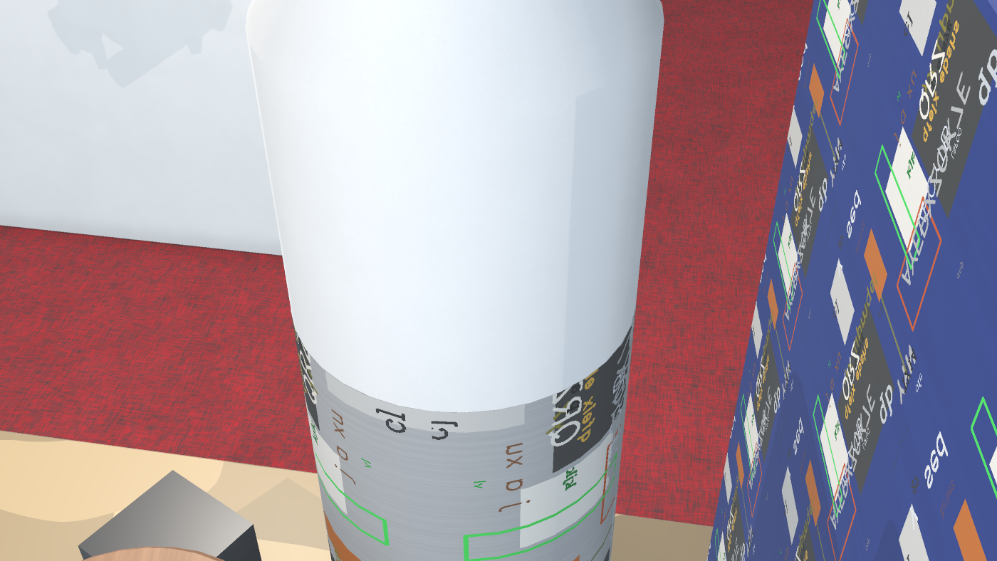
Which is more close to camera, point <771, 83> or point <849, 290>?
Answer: point <849, 290>
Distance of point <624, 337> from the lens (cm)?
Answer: 27 centimetres
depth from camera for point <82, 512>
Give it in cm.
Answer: 42 centimetres
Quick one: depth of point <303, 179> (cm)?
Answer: 22 centimetres
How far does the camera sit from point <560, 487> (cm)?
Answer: 28 centimetres
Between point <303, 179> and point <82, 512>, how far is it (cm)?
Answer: 26 centimetres
